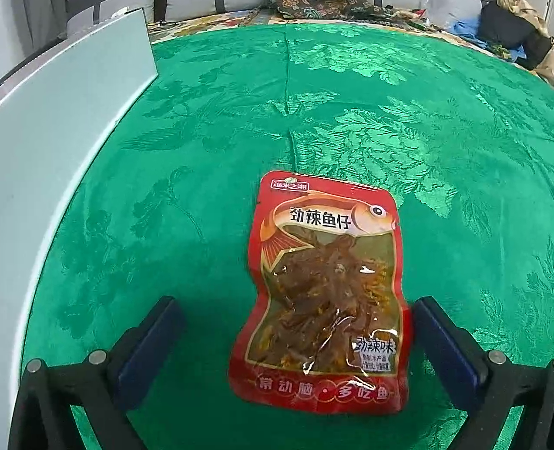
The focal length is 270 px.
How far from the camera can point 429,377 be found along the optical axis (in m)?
0.087

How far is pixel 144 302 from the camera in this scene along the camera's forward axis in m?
0.116

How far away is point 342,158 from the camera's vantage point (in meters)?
0.166

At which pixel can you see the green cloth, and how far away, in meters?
(379,97), 0.215 meters

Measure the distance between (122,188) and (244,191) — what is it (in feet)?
0.297

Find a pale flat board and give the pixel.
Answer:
(31, 166)

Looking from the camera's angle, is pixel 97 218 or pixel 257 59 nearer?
pixel 97 218

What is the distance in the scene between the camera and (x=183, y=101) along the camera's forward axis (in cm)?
22.9

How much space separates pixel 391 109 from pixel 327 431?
0.766 ft

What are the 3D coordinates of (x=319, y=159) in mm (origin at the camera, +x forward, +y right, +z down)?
(166, 27, -42)

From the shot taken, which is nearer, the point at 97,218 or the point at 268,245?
the point at 268,245

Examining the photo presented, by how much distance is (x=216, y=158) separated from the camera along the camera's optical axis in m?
0.173

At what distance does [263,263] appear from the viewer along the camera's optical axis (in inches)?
4.73

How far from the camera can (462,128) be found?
187 millimetres

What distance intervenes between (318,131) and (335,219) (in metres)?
0.086

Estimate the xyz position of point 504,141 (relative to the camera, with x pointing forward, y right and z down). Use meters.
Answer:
(0.179, 0.216, -0.080)

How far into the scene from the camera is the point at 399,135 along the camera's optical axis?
18.1 cm

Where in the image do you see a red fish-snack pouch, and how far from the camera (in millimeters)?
(327, 293), 109 millimeters

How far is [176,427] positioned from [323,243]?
107mm
